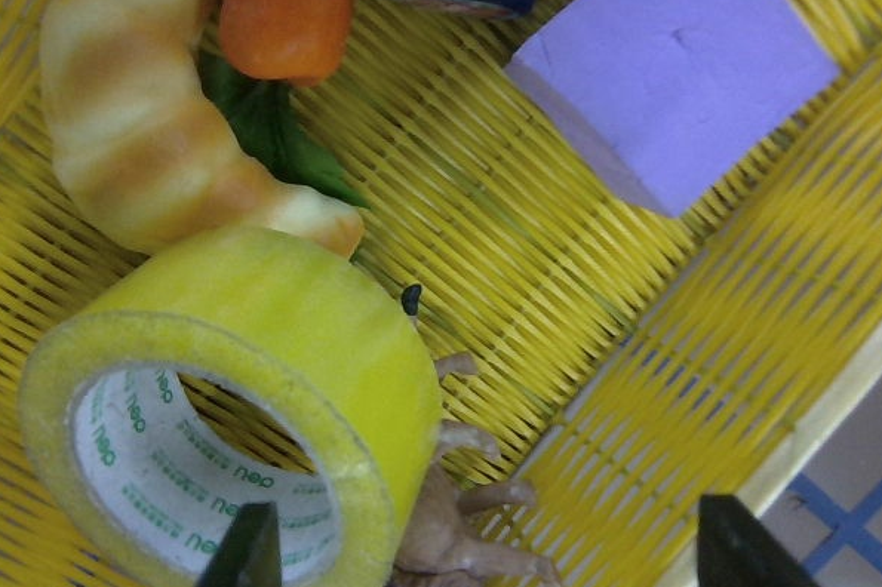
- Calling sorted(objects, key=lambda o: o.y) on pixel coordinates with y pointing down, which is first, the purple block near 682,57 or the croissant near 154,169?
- The purple block.
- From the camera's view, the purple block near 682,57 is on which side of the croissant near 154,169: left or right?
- Right.
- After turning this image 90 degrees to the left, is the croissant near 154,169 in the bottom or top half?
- Bottom.
